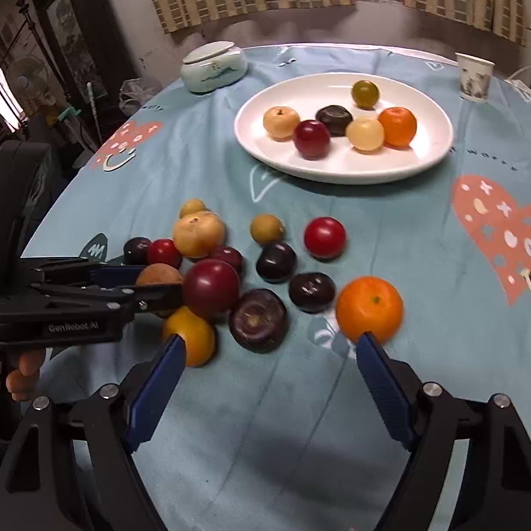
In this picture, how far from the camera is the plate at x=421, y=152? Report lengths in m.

0.231 m

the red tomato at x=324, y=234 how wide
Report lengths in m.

0.031 m

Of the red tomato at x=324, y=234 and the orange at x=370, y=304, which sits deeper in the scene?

the red tomato

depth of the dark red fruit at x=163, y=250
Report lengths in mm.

212 mm

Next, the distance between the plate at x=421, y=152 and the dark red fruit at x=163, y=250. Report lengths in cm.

27.2 cm

